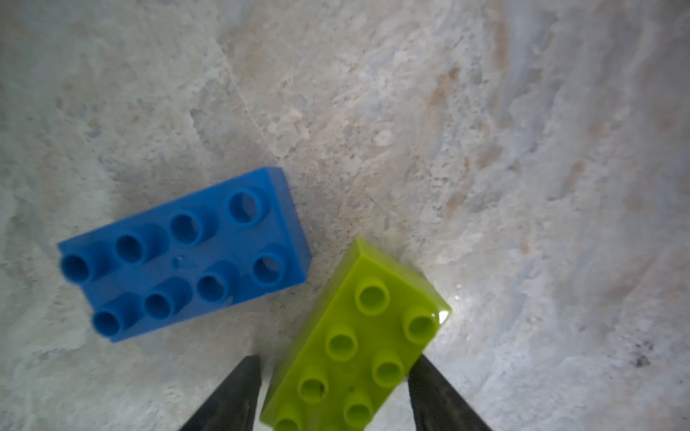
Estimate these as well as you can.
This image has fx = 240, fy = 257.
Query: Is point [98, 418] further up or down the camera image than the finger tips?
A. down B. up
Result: A
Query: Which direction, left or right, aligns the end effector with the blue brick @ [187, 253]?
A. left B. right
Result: A
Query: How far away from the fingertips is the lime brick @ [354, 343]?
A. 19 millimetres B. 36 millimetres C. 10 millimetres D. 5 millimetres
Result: B
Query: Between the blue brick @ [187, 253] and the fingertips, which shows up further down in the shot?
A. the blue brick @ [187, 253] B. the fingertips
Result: B
